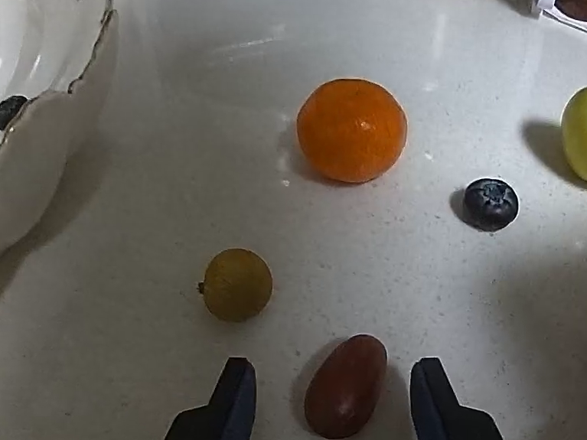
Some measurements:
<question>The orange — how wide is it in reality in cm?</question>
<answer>4.2 cm.</answer>
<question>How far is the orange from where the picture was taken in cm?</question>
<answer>17.1 cm.</answer>
